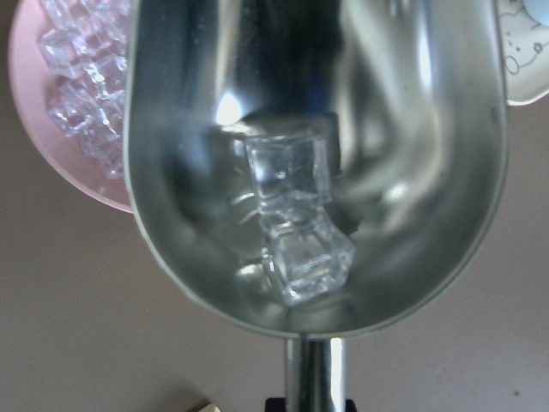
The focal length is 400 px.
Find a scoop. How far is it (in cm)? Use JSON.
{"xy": [397, 79], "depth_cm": 18.8}
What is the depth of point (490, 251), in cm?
35.1
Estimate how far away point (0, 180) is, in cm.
31.6
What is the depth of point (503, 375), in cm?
34.8
